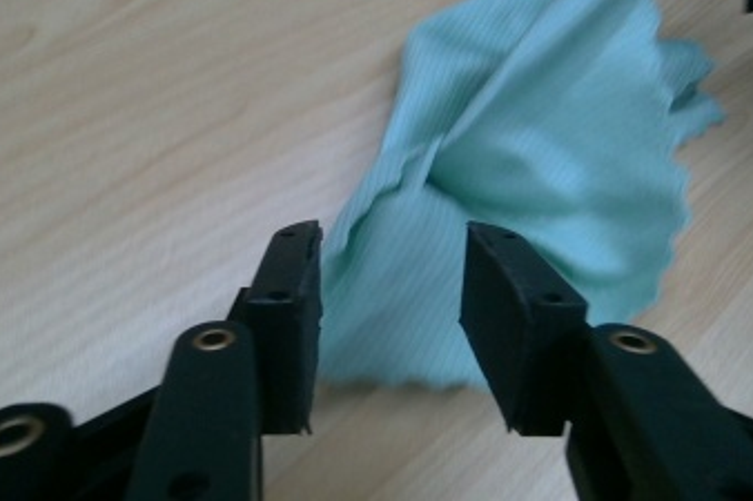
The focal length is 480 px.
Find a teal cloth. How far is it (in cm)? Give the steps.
Position in the image: (551, 105)
Endpoints: (389, 133), (670, 246)
Span in the image = √((670 - 389)² + (246 - 133)²) = 303 px
Actual span ≈ 10.3 cm
Depth = focal length · actual span / span in the image = 480 · 10.3 / 303 = 16.3 cm
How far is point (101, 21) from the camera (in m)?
0.218
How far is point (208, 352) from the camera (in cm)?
6.7
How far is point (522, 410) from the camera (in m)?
0.076
